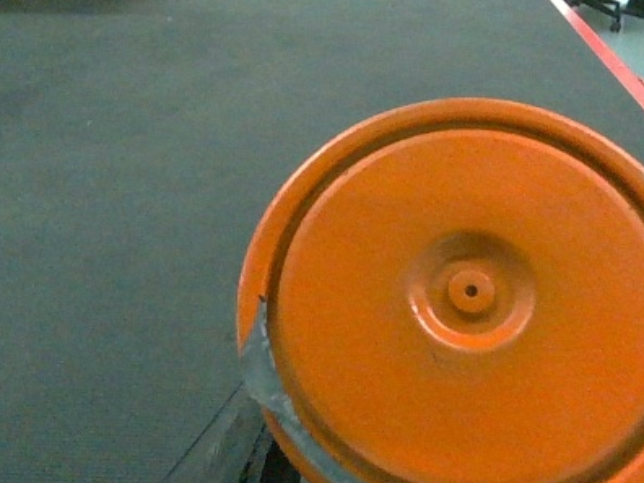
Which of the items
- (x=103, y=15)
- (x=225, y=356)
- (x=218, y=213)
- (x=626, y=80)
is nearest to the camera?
(x=225, y=356)

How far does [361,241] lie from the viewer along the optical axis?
2.69 inches

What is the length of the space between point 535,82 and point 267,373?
32.74 inches

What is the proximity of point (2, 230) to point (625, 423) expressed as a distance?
0.552m

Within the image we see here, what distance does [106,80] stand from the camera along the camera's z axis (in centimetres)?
82.6

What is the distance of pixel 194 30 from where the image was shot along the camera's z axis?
100.1cm

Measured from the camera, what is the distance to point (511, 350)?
2.63 inches

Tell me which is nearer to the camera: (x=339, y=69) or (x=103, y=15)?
(x=339, y=69)

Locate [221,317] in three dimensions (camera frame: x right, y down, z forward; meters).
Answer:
(-0.065, 0.050, 0.441)

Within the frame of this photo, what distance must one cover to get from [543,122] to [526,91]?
77.9 centimetres

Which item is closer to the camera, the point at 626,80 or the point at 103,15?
the point at 626,80

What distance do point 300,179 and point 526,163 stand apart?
24mm

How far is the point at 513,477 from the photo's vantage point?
0.066 meters

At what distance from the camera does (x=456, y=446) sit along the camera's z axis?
6.7cm

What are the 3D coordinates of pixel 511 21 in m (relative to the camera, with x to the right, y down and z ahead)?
(0.309, -0.358, 1.029)

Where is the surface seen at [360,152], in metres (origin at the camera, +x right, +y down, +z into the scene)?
(0.004, -0.009, 0.069)

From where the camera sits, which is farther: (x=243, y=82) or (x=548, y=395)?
(x=243, y=82)

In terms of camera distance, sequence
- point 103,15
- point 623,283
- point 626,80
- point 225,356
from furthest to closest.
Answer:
point 103,15 > point 626,80 > point 225,356 > point 623,283

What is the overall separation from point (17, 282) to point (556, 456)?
478mm

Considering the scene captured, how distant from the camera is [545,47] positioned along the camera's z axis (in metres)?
0.929

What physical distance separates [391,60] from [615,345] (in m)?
0.866

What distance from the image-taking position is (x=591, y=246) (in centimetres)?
6.5

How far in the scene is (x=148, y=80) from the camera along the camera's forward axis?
82.6 cm
